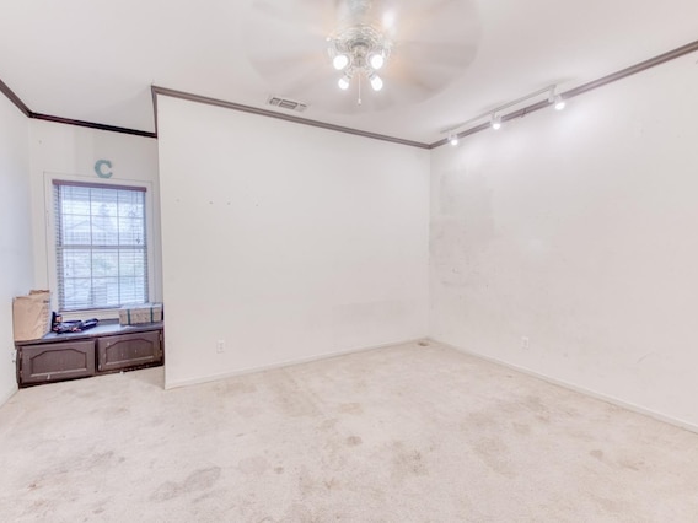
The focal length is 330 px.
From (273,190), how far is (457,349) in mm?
3000

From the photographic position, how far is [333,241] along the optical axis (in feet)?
12.9

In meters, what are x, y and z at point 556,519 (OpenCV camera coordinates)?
(1.01, 1.27, 1.64)

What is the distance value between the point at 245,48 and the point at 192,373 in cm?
285

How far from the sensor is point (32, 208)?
344cm

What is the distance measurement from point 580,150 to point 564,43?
103cm

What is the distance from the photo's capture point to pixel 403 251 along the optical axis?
449cm

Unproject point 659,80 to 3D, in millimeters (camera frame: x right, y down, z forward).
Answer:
(2362, -1380, 2568)

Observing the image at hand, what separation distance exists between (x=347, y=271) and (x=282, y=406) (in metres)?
1.78

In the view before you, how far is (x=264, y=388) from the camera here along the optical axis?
3088 millimetres

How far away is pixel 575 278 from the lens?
309 cm

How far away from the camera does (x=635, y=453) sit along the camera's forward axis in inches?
85.6

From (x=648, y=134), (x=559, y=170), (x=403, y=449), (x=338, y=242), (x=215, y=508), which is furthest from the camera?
(x=338, y=242)

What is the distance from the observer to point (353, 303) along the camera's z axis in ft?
13.5

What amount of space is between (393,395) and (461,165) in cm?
292

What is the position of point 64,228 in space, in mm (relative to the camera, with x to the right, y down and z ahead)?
(-3255, -369, 3686)

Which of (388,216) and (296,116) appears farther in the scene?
(388,216)

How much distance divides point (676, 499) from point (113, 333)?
4498 millimetres

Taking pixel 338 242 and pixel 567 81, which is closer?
pixel 567 81

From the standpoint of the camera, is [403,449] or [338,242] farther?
[338,242]

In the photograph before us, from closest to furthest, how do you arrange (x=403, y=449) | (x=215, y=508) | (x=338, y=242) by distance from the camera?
1. (x=215, y=508)
2. (x=403, y=449)
3. (x=338, y=242)

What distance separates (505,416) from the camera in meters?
2.63

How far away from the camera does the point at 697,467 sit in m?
2.05
